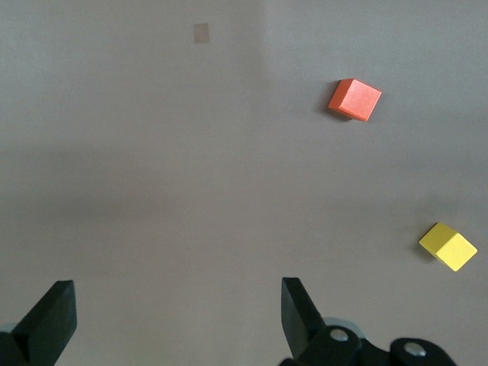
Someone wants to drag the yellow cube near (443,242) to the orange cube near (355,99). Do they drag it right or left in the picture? left
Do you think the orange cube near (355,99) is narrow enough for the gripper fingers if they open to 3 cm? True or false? False.
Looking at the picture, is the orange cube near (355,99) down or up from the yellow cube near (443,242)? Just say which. up
